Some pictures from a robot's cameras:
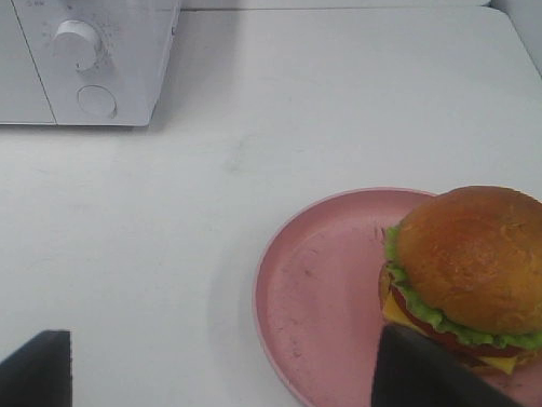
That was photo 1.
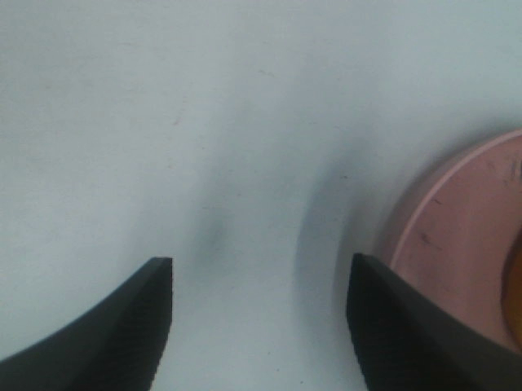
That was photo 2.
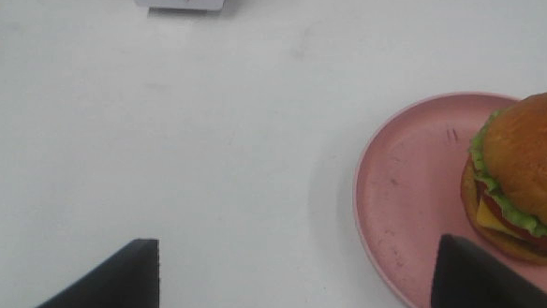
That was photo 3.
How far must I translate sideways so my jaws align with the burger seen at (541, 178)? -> Close to 15.6 centimeters to the right.
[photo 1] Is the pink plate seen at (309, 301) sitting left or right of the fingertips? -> Right, as far as I can tell.
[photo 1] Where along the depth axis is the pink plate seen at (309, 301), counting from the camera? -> Around 40.0 centimeters.
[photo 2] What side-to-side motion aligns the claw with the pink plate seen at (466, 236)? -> Maybe 11.9 centimeters to the right.
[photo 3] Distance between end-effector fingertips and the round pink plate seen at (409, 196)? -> My estimate: 27.3 centimeters.
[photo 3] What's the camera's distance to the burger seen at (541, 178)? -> Roughly 29.4 centimeters.
